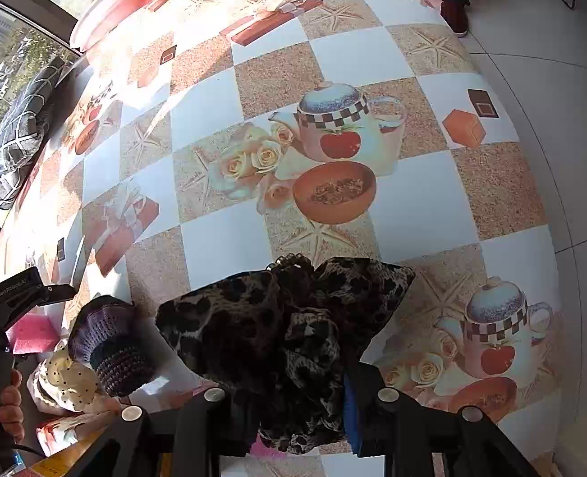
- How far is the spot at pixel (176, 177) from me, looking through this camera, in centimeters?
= 20.6
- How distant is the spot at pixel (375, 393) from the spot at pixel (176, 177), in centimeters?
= 20.3
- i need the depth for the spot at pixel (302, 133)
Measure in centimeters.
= 18.5
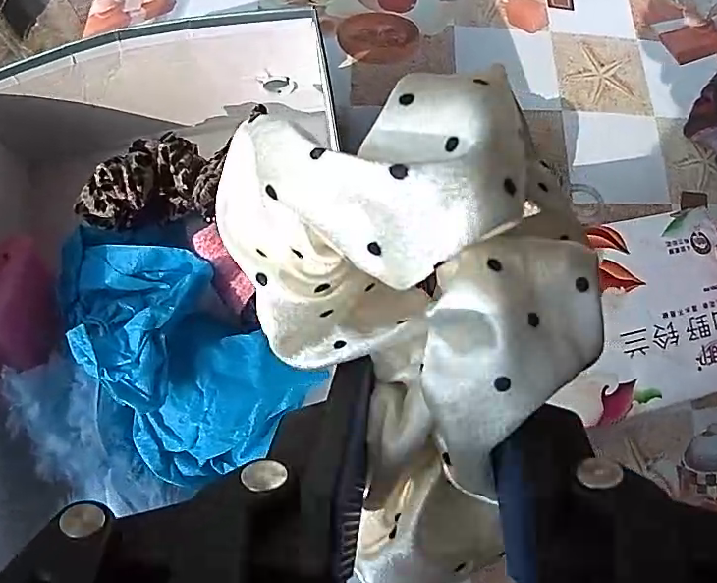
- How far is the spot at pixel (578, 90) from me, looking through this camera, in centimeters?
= 35.4
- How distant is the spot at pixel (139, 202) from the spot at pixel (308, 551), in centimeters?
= 24.6
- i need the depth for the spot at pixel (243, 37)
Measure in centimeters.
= 27.5
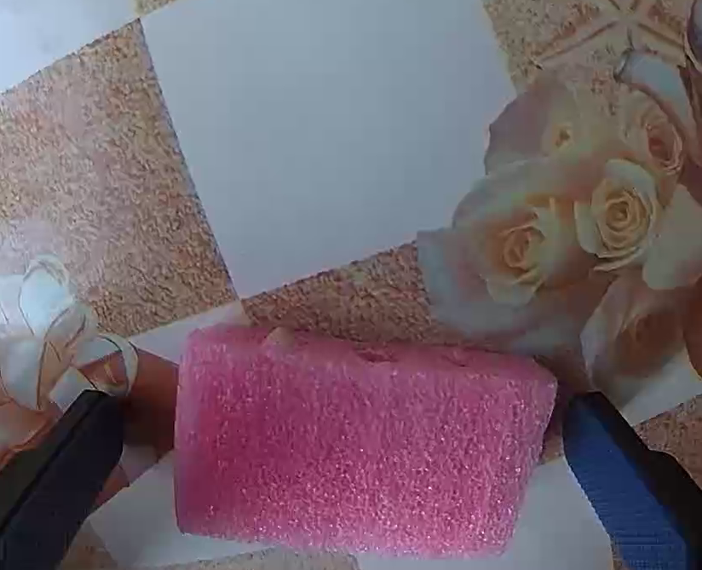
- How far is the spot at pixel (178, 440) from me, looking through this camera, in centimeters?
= 9.4
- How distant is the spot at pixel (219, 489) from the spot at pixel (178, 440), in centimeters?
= 1.2
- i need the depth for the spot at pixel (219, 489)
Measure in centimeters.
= 9.4
